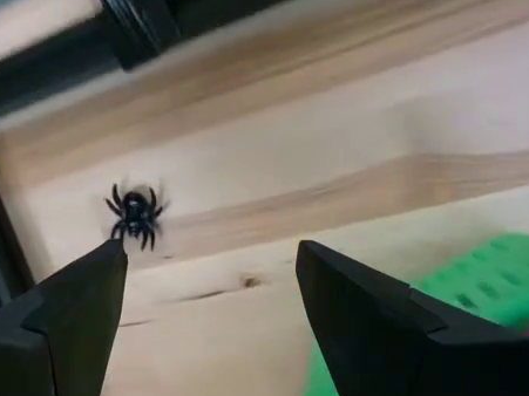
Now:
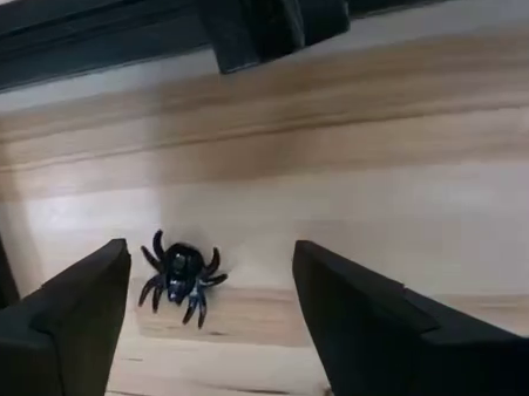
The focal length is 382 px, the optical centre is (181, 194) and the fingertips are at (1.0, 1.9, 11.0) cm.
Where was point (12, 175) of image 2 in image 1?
[15, 172]
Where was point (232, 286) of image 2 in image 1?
[171, 217]
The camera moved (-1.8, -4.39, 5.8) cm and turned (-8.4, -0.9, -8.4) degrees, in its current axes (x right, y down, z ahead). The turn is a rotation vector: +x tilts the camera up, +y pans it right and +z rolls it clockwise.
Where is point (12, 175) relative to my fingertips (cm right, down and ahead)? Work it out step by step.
In image 1: (15, 172)
Lens distortion: small
With the camera's turn undone = (15, 172) rotated by (8.4, 0.9, 8.4) degrees = (27, 91)
Disparity in y = 91 − 175 = -84 px
Pixels from centre = 91 − 194 = -103 px
Depth = (focal length × move down − pixels from centre × move ahead) / disparity = (382 × (-4.39) − (-103) × 5.8) / (-84) = (-1676.98 − (-597.4)) / (-84) = -1079.58 / (-84) = 12.9 cm
Right of the camera = (x − centre x) × depth / focal length = (12 − 181) × 12.9 / 382 = -5.7 cm
Down from the camera = (y − centre y) × depth / focal length = (175 − 194) × 12.9 / 382 = -0.6 cm
From the fingertips = (right, down, depth) − fingertips = (-5.7, -0.6, 12.9) − (1.0, 1.9, 11.0) = (-6.7, -2.5, 1.9) cm
Between the fingers? no
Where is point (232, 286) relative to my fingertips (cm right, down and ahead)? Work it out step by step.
In image 1: (171, 217)
Lens distortion: small
With the camera's turn undone = (171, 217) rotated by (8.4, 0.9, 8.4) degrees = (178, 160)
Disparity in y = 160 − 286 = -126 px
Pixels from centre = 160 − 194 = -34 px
Depth = (focal length × move down − pixels from centre × move ahead) / disparity = (382 × (-4.39) − (-34) × 5.8) / (-126) = (-1676.98 − (-197.2)) / (-126) = -1479.78 / (-126) = 11.7 cm
Right of the camera = (x − centre x) × depth / focal length = (232 − 181) × 11.7 / 382 = 1.6 cm
Down from the camera = (y − centre y) × depth / focal length = (286 − 194) × 11.7 / 382 = 2.8 cm
From the fingertips = (right, down, depth) − fingertips = (1.6, 2.8, 11.7) − (1.0, 1.9, 11.0) = (0.6, 0.9, 0.7) cm
Between the fingers? maybe
